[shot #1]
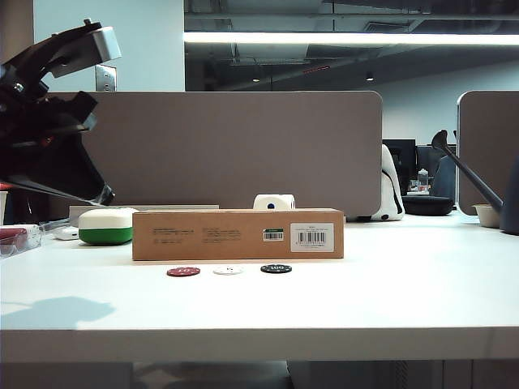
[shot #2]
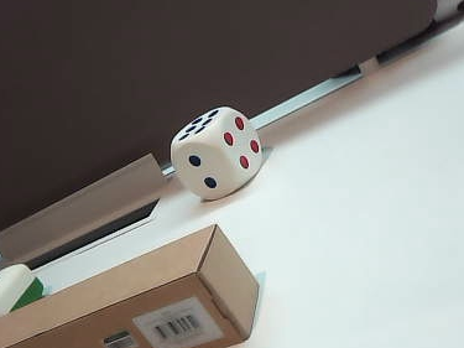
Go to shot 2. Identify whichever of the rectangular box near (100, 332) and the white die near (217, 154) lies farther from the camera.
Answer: the white die
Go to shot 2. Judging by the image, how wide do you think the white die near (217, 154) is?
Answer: approx. 110 mm
